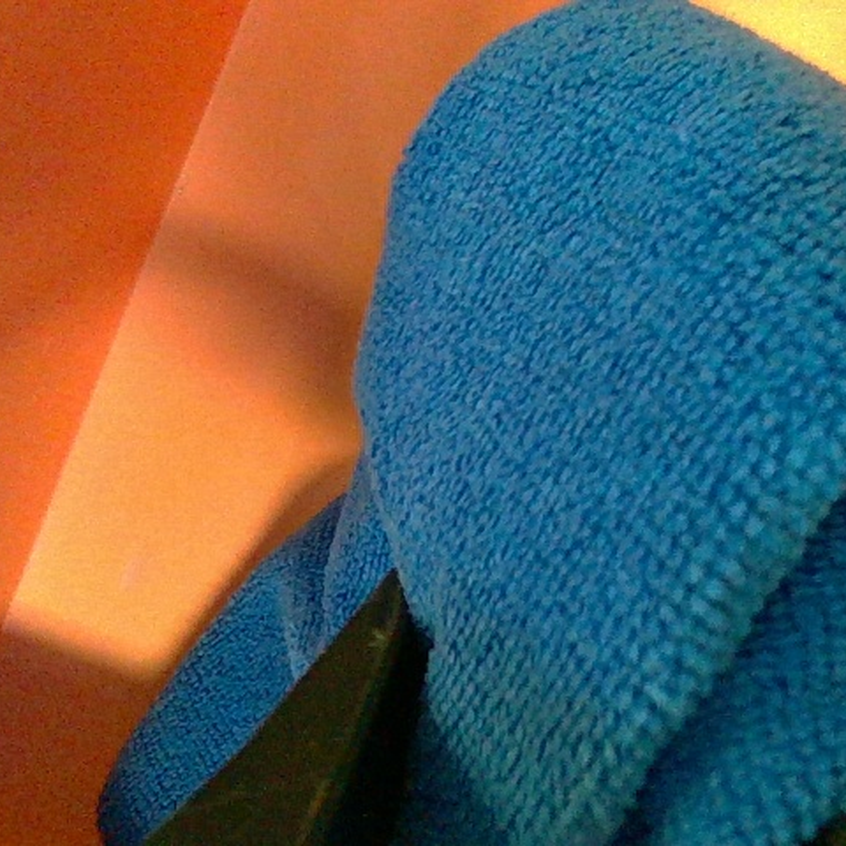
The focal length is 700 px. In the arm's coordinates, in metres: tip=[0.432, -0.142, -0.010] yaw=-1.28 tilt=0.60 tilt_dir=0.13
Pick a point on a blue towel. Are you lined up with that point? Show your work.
Blue towel: pixel (651, 404)
Spot straight below the gripper: (512, 588)
Offset right in the picture ≈ 0.005 m
Offset up in the picture ≈ 0.023 m
Picture right, in the arm's axes = (cos(yaw), sin(yaw)) = (cos(-1.28), sin(-1.28)) = (0.287, -0.958)
Picture up, in the arm's axes = (-sin(yaw), cos(yaw)) = (0.958, 0.287)
Move = offset right × picture right + offset up × picture up = 0.005 × (0.287, -0.958) + 0.023 × (0.958, 0.287) = (0.023, 0.002) m
New position = tip + move = (0.432, -0.142) + (0.023, 0.002) = (0.455, -0.140) m
Length of the move = √(0.023² + 0.002²) = 0.023 m
Lined up (within 0.02 m)? 0.023 ≥ 0.02, so no
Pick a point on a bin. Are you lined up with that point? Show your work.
Bin: pixel (106, 351)
Spot straight below the gripper: (512, 588)
Offset right in the picture ≈ -0.088 m
Offset up in the picture ≈ 0.045 m
Picture right, in the arm's axes = (cos(yaw), sin(yaw)) = (cos(-1.28), sin(-1.28)) = (0.287, -0.958)
Picture up, in the arm's axes = (-sin(yaw), cos(yaw)) = (0.958, 0.287)
Move = offset right × picture right + offset up × picture up = -0.088 × (0.287, -0.958) + 0.045 × (0.958, 0.287) = (0.018, 0.097) m
New position = tip + move = (0.432, -0.142) + (0.018, 0.097) = (0.450, -0.045) m
Length of the move = √(0.018² + 0.097²) = 0.099 m
Lined up (within 0.02 m)? 0.099 ≥ 0.02, so no
